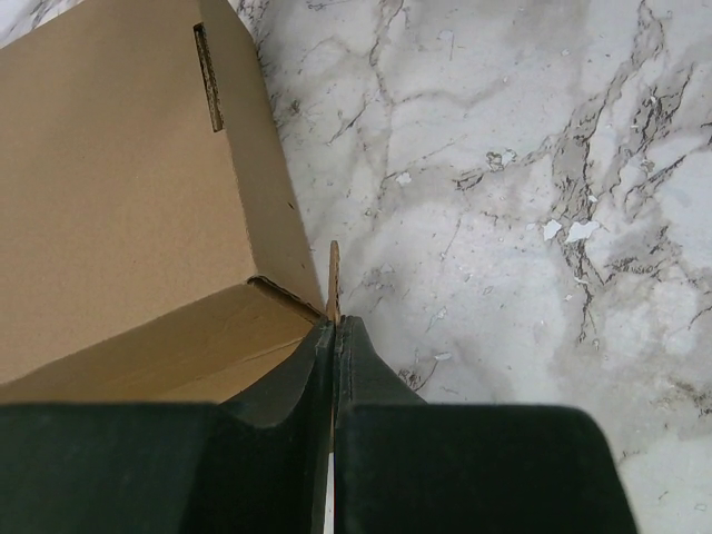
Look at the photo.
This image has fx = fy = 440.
1. Is the distance from the camera to the spot at pixel (195,226) smaller than the distance from the camera to the spot at pixel (385,47)?
yep
2. I'm trying to tell which is farther from the camera, the spot at pixel (602,303) or the spot at pixel (188,393).
spot at pixel (188,393)
3. How far from the camera would you say the spot at pixel (639,398) is? Answer in inches. Roughly is fine.
6
4. Report the depth difference of the spot at pixel (526,303) with respect to the spot at pixel (179,284). Answer in inches. Roughly is fine.
1
5. In the actual world, the spot at pixel (195,226) is how far from the spot at pixel (639,398)? Answer in inches. Roughly is fine.
6
